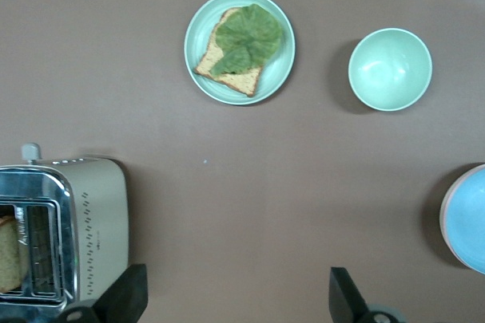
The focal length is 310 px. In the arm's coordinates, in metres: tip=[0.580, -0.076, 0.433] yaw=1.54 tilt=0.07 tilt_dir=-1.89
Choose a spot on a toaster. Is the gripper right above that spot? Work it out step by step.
Toaster: at (68, 203)
Where the gripper would land: (269, 184)
Offset right in the picture ≈ -0.284 m
Offset up in the picture ≈ -0.006 m
Picture right, in the arm's axes = (cos(yaw), sin(yaw)) = (cos(1.54), sin(1.54)) = (0.031, 1.000)
Picture up, in the arm's axes = (-sin(yaw), cos(yaw)) = (-1.000, 0.031)
Move = offset right × picture right + offset up × picture up = -0.284 × (0.031, 1.000) + (-0.006) × (-1.000, 0.031) = (-0.003, -0.284) m
Target = tip + move = (0.580, -0.076) + (-0.003, -0.284) = (0.577, -0.360) m
Length of the move = √((-0.003)² + (-0.284)²) = 0.284 m
Lined up (within 0.02 m)? 0.284 ≥ 0.02, so no
